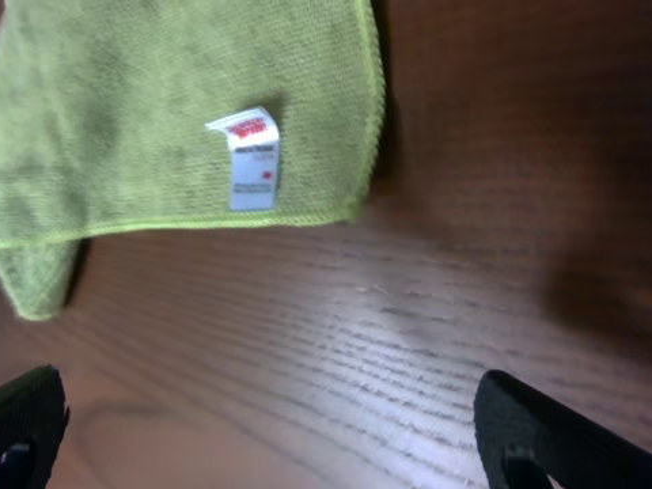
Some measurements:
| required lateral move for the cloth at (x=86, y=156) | left |
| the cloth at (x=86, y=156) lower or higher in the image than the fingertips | higher |
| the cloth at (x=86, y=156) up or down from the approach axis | up |
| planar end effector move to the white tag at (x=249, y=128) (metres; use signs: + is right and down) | (-0.006, -0.045) |
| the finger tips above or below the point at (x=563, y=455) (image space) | above |
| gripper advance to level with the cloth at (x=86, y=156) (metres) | 0.127 |
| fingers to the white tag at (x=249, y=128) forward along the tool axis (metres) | 0.078 |
